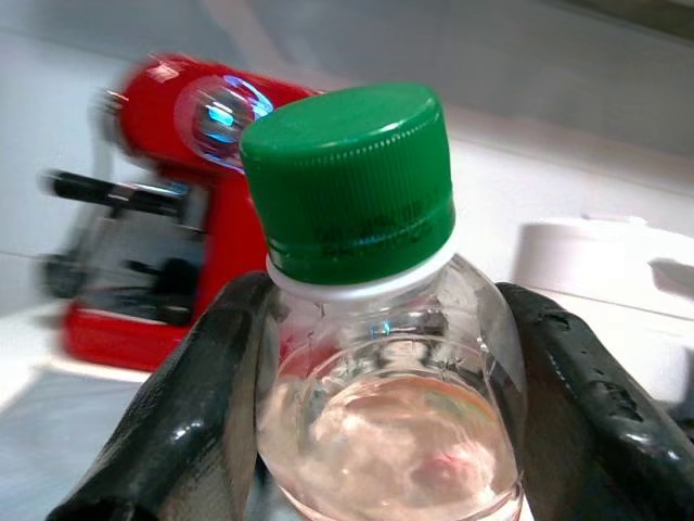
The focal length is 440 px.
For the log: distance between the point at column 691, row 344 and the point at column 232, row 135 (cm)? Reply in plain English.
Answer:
Just about 44.7 cm.
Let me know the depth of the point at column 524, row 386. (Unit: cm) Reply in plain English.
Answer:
I'd say 7.8 cm.
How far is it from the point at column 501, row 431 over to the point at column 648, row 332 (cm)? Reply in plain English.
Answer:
Looks like 39.2 cm.
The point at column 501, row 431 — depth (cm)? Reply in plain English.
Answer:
Approximately 8.4 cm.
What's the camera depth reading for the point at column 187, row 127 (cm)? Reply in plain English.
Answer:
That's 38.1 cm.
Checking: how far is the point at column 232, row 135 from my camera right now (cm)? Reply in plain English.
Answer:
The point at column 232, row 135 sits about 38.0 cm away.
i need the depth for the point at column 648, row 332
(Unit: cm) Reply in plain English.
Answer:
Maybe 39.2 cm.
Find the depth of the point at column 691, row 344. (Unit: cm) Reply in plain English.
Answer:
Its depth is about 39.3 cm.
